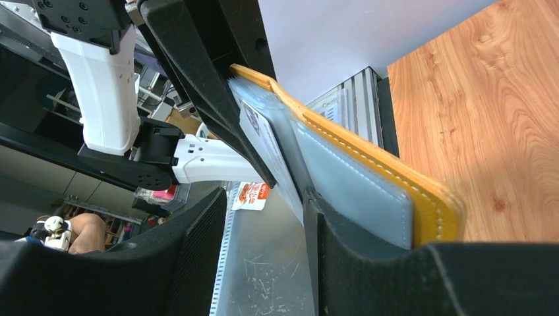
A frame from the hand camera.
left or right to line up w/ the card holder seen at (432, 201)? Tell me briefly.
It's right for the card holder seen at (432, 201).
How far back from the lens is the card holder seen at (432, 201)? Tell me briefly.
Around 7.5cm.
